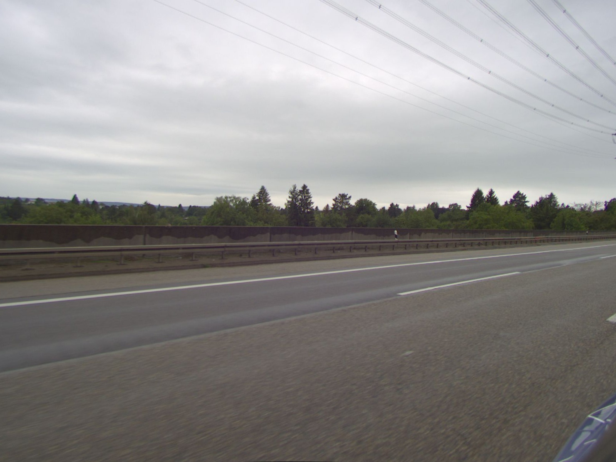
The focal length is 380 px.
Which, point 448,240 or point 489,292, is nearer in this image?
point 489,292

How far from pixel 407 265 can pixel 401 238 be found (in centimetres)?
1094

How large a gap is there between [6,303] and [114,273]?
191 inches

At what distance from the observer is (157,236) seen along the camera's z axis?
14590mm

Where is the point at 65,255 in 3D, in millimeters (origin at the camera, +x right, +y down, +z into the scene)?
(-7500, 714, 11534)

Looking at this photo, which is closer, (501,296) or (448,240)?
(501,296)

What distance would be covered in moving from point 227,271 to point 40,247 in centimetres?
555

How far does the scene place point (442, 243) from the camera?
29.2m

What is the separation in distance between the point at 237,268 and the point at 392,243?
14.4 metres

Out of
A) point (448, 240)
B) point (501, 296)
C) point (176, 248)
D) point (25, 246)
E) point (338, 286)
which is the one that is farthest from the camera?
point (448, 240)

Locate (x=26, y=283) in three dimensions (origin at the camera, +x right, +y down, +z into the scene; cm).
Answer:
(-708, 126, 935)

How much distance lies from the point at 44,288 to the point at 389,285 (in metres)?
8.15

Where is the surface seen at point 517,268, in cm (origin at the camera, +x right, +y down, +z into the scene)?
(770, 132, 1442)

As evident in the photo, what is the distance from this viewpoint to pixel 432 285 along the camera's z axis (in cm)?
971

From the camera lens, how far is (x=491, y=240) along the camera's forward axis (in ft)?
115

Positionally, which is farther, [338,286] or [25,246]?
[25,246]

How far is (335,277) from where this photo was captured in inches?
437

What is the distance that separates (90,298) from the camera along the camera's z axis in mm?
7539

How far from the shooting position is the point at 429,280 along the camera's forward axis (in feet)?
35.2

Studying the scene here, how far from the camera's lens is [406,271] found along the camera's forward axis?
12.8 m

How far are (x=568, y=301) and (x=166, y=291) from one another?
845 cm

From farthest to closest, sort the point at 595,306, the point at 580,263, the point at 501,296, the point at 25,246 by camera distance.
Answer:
the point at 580,263 → the point at 25,246 → the point at 501,296 → the point at 595,306

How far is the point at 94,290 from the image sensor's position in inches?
327
